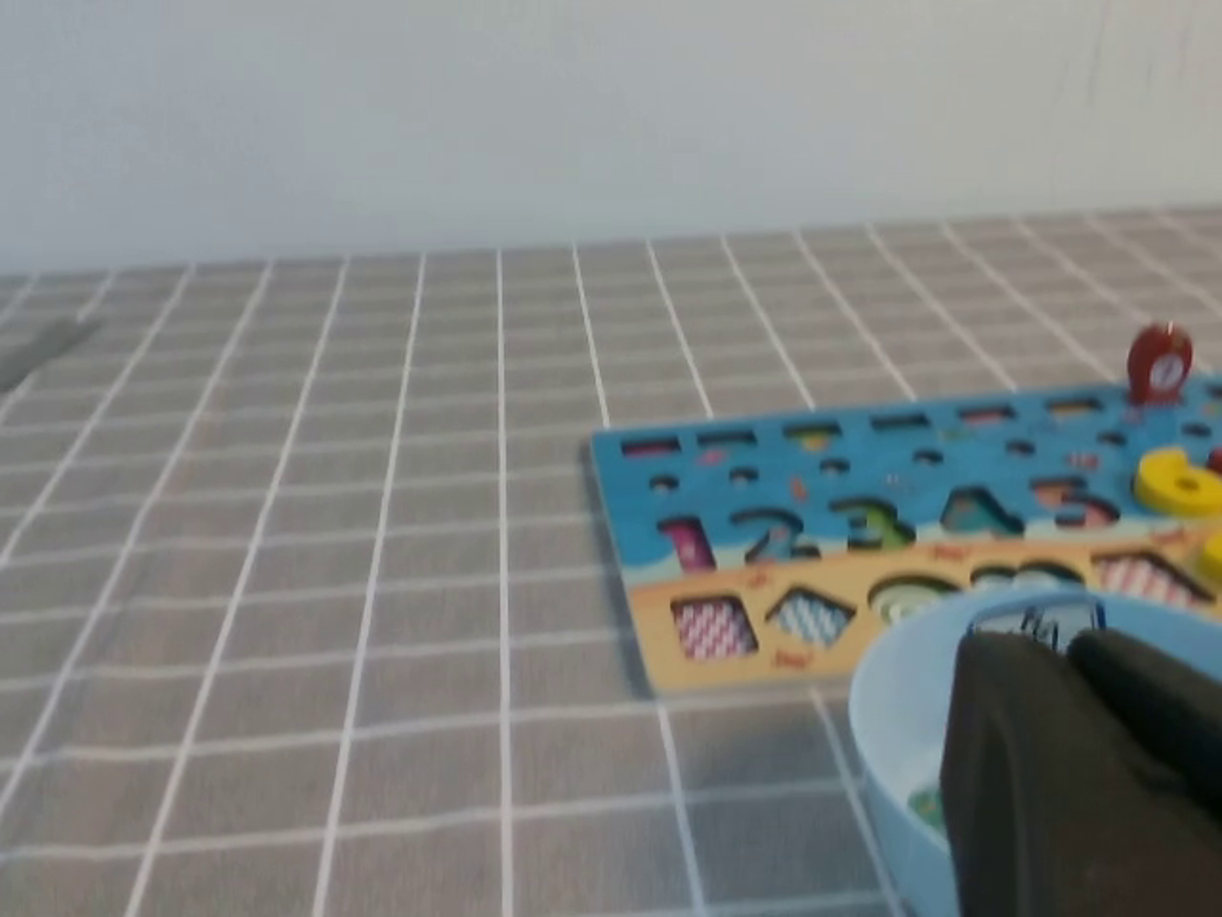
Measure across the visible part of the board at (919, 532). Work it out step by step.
Real size ≈ 20.0 cm
Edge pixels: (618, 564), (1152, 509)
Size in pixels = √((1152 - 618)² + (564 - 509)²) = 537 px
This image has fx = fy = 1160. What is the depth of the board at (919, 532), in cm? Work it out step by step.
Distance from the camera = focal length · real size / size in pixels = 1160 · 20.0 / 537 = 43.2 cm
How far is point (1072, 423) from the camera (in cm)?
49.7
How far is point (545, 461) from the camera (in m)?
0.499
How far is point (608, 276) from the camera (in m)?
0.699
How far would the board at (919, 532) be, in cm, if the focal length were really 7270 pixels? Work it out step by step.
Distance from the camera = focal length · real size / size in pixels = 7270 · 20.0 / 537 = 270.8 cm
